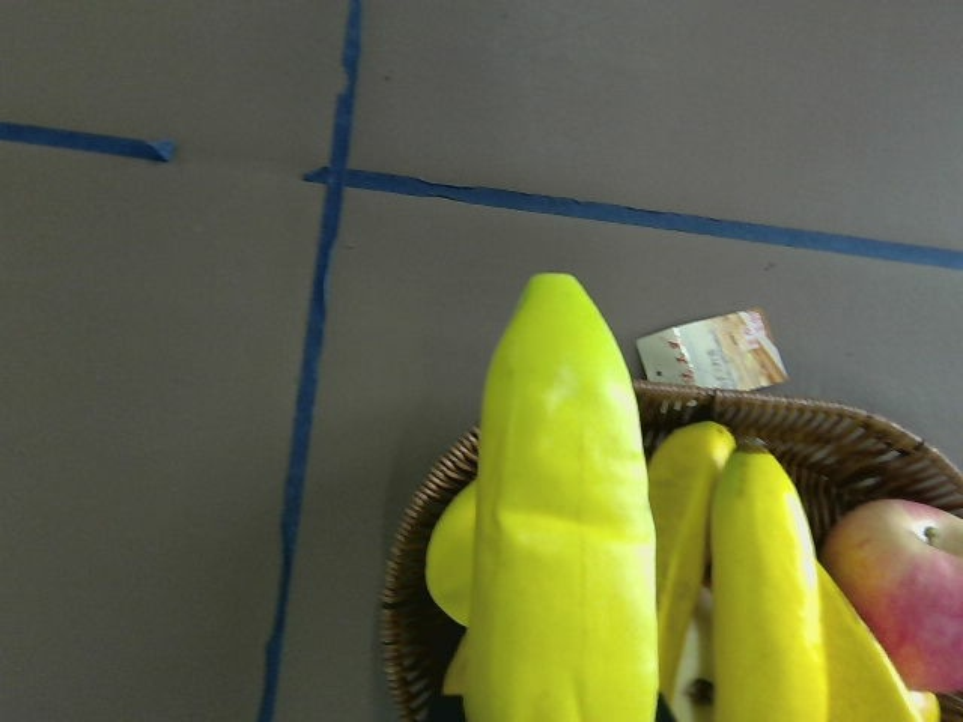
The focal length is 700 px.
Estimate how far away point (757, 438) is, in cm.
35.9
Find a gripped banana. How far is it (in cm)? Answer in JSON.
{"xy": [565, 527], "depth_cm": 11.2}
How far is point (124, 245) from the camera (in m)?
0.38
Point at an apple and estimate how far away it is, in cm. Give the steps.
Pixel: (887, 578)
Edge pixels: (893, 501), (893, 662)
Apparent size = 662 - 501 = 161 px
Real size ≈ 7.2 cm
Distance = focal length · real size / apparent size = 700 · 7.2 / 161 = 31.3 cm
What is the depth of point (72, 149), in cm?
38.0
